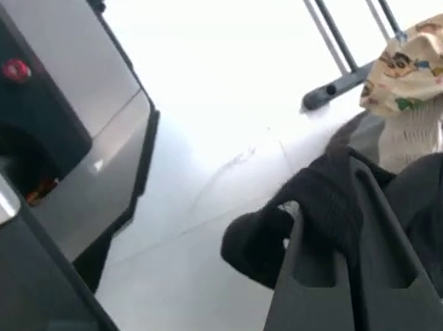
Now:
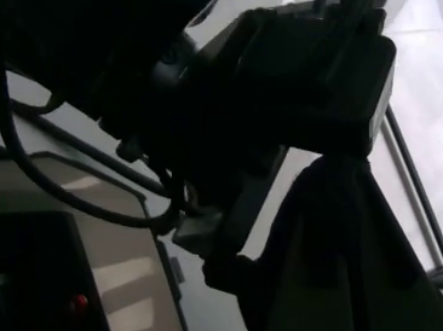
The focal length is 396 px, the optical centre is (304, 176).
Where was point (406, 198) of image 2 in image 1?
out of view
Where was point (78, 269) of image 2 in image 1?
[5, 33]
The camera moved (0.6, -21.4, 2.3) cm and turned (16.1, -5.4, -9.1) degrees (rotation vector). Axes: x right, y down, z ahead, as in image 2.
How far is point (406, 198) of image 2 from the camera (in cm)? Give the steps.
Match in image 1: out of view, so can't triangulate
Depth by eye ≈ 94.8 cm
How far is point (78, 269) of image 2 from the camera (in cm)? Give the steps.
Match in image 1: (5, 33)
Lens distortion: too large to triangulate
Depth by eye ≈ 53.4 cm
